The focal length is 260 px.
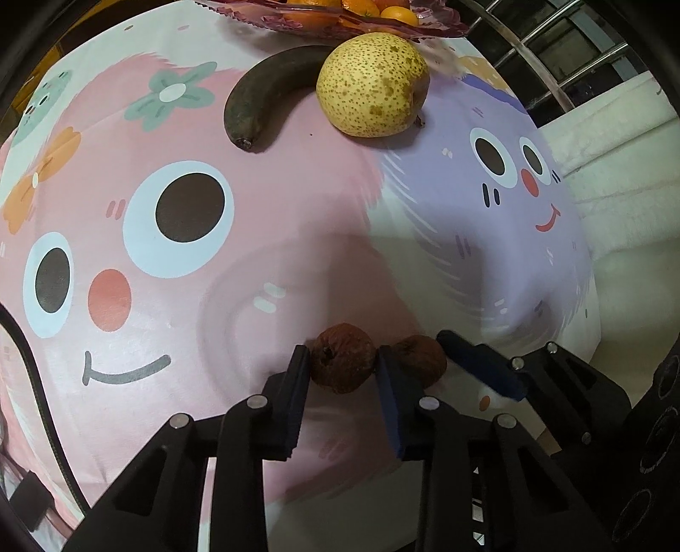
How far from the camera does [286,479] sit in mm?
117

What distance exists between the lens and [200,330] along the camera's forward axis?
0.379ft

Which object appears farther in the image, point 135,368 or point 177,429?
point 135,368

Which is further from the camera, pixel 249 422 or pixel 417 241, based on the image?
pixel 417 241

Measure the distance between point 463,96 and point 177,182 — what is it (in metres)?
0.274

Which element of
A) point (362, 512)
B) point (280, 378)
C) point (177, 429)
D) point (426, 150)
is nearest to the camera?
point (177, 429)

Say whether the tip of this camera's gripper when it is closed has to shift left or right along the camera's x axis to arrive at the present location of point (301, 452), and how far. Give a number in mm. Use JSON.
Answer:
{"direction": "left", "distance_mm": 20}

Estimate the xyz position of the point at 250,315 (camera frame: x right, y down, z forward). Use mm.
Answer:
(-43, 13, 123)

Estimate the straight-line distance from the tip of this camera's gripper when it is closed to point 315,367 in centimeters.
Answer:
2.0

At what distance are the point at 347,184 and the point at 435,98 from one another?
0.145 metres

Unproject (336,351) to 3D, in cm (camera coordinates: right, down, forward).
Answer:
(-0.1, 2.7, 11.1)

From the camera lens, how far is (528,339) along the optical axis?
0.587ft

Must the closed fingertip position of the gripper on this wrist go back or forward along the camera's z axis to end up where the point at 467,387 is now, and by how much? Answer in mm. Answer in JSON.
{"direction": "forward", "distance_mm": 24}

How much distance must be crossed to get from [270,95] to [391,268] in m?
0.124

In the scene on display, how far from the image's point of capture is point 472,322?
160 mm

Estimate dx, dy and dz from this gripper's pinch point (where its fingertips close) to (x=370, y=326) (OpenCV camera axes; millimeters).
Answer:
(17, -14, 9)

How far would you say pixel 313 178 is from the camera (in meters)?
0.140

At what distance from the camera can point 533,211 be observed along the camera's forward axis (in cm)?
20.1

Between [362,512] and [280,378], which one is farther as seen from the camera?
[362,512]

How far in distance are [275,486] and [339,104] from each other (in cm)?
21.3

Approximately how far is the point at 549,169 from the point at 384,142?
26.2 cm

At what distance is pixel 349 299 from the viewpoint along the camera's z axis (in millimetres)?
138

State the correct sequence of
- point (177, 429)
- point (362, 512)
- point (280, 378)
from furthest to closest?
1. point (362, 512)
2. point (280, 378)
3. point (177, 429)

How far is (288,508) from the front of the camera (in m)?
0.114

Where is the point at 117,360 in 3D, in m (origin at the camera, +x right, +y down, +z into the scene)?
(-0.118, 0.038, 0.099)

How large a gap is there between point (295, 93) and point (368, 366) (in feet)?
0.582

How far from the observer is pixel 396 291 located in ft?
0.480
